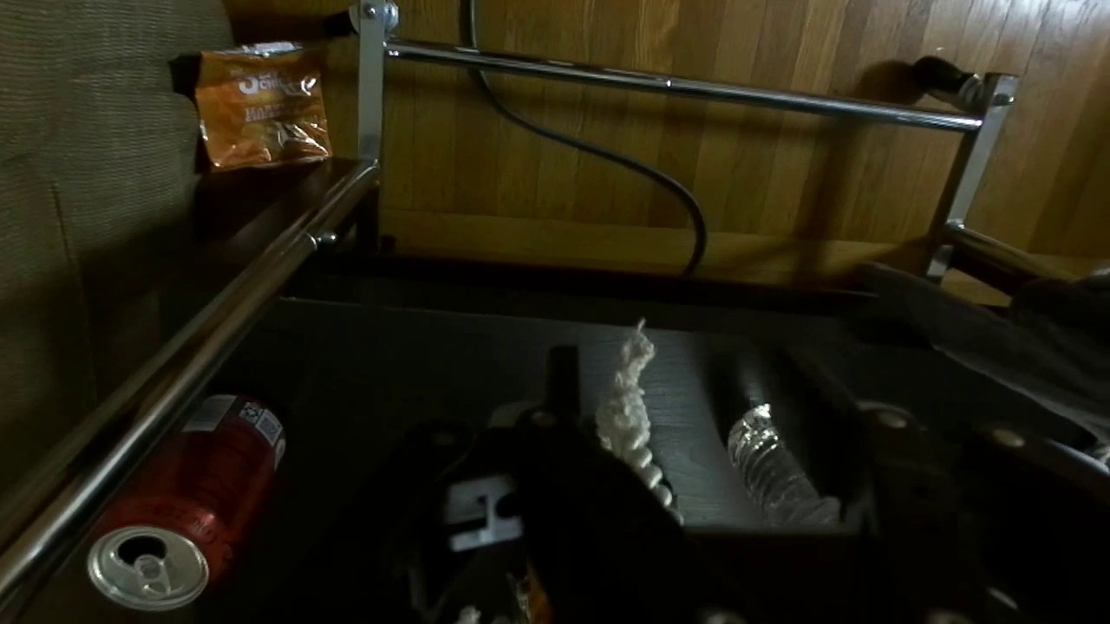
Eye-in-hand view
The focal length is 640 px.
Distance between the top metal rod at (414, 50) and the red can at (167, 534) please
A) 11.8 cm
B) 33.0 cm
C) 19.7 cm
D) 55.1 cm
D
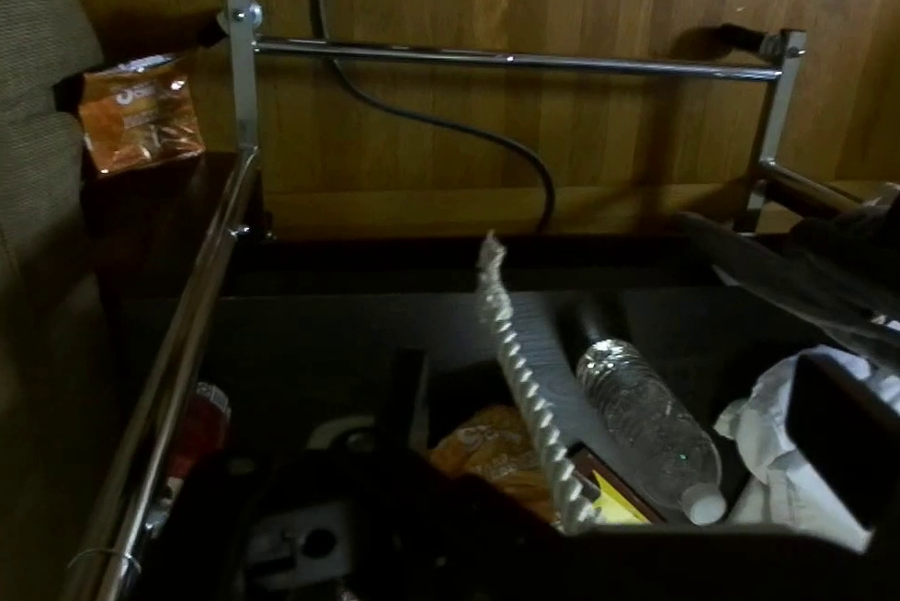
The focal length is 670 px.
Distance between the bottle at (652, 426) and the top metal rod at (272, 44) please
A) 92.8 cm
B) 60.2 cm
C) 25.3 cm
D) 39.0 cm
B
